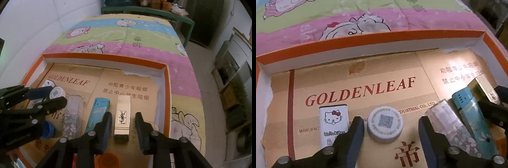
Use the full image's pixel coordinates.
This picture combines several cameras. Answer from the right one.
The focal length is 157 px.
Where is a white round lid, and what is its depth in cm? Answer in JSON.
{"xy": [385, 128], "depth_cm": 11.8}
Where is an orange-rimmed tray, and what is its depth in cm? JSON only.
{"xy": [394, 41], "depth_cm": 16.6}
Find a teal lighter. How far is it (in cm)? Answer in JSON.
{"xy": [473, 118], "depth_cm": 13.3}
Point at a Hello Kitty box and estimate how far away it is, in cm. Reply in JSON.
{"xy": [333, 126], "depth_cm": 10.9}
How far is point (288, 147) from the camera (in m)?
0.103
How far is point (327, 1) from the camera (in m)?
0.236
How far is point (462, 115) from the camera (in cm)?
13.9
